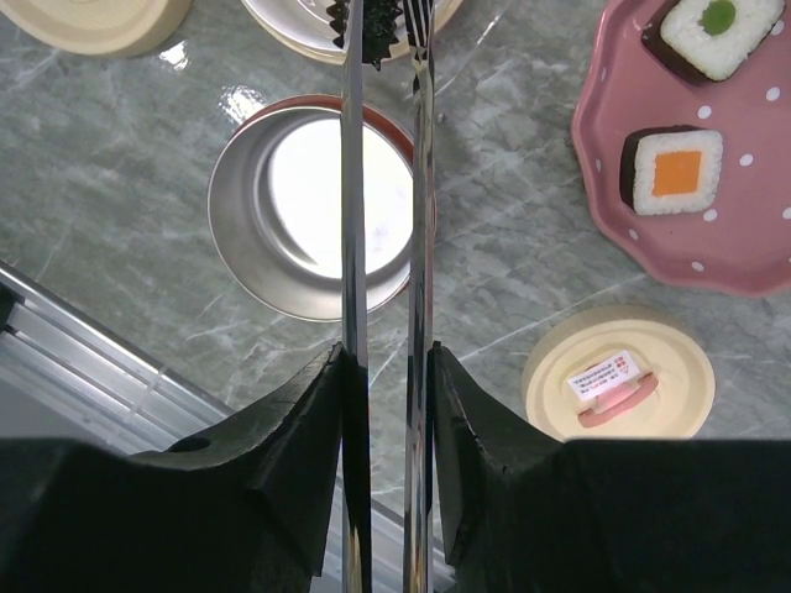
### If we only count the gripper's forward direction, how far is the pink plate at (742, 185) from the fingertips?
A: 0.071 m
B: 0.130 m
B

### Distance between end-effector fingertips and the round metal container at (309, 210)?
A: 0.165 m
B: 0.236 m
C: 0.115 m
A

